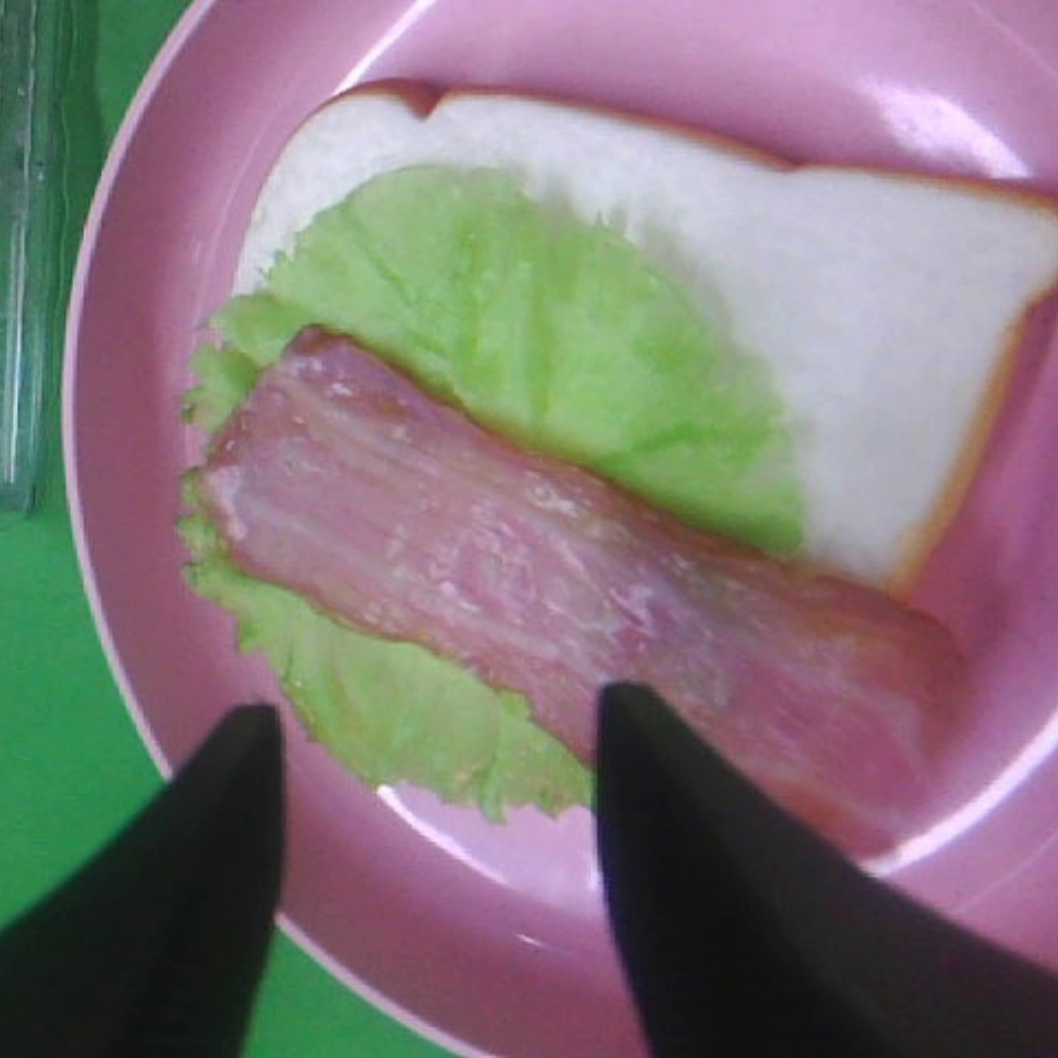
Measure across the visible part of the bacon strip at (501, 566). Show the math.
True size ≈ 13.0 cm
Opposite edges: (219, 432), (928, 769)
Apparent size = √((928 − 219)² + (769 − 432)²) = 785 px
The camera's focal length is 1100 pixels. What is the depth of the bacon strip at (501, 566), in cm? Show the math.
Distance from the camera = focal length × true size / apparent size = 1100 × 13.0 / 785 = 18.2 cm
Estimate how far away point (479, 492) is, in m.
0.182
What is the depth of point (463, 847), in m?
0.217
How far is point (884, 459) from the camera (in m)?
0.155
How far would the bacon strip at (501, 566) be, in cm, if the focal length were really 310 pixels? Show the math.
Distance from the camera = focal length × true size / apparent size = 310 × 13.0 / 785 = 5.1 cm
